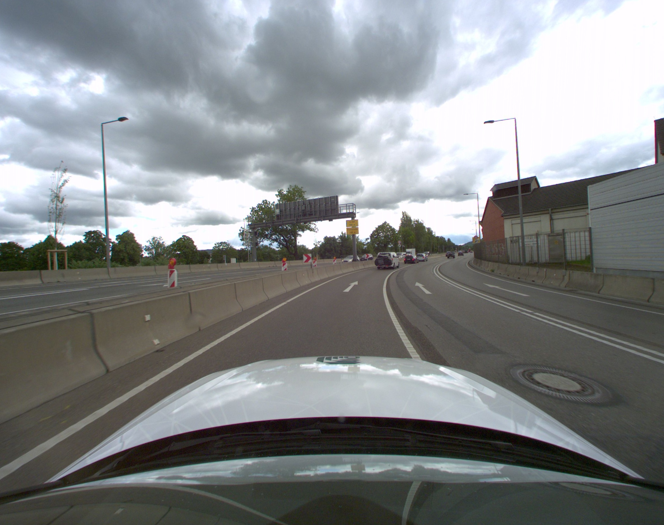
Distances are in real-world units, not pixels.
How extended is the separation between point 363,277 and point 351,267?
7.89 meters

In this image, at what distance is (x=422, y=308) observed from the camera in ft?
26.0

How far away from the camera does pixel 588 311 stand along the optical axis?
756cm

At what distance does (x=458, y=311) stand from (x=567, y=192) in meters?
28.8

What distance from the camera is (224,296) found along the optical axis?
6997 mm

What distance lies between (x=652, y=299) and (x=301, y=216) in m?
29.4

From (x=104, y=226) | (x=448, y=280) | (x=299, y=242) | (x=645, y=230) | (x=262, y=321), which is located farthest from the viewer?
(x=299, y=242)

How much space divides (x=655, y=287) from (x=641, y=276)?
24.3 inches

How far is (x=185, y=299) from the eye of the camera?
5.48m

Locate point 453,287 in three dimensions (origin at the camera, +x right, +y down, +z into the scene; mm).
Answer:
(5983, 1211, 13040)

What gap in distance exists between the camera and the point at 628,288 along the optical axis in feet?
32.3

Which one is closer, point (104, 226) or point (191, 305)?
point (191, 305)

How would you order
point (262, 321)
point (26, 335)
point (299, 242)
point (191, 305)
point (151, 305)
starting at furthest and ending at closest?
point (299, 242) → point (262, 321) → point (191, 305) → point (151, 305) → point (26, 335)

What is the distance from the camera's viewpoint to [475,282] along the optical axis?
15506 mm

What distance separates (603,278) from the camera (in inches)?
432

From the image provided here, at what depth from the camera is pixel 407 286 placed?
44.6 feet

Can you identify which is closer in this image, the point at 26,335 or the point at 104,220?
the point at 26,335

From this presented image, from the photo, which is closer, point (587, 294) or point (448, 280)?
point (587, 294)

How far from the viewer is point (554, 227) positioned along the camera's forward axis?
2443 centimetres

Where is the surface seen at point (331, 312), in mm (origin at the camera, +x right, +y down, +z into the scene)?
(-13, 1347, 7383)

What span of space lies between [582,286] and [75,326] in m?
17.0

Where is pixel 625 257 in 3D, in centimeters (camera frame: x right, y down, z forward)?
(1264, -21, 1131)

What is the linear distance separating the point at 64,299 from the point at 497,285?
18.8m
